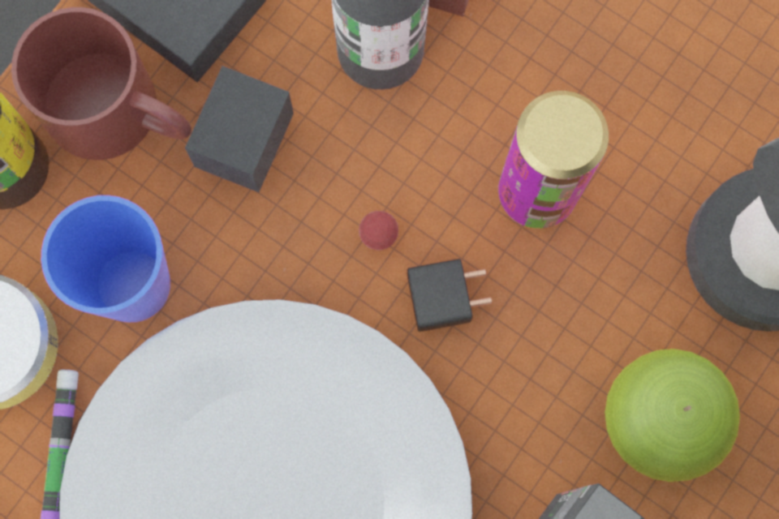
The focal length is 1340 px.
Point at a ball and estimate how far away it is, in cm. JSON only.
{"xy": [378, 230], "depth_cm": 86.8}
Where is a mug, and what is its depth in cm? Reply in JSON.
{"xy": [86, 82], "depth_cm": 91.0}
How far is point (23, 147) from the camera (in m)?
0.839
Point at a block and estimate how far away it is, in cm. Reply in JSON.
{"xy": [240, 129], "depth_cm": 86.1}
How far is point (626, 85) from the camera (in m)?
0.916
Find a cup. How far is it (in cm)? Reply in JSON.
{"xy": [106, 259], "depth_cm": 88.1}
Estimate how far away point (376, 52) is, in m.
0.844
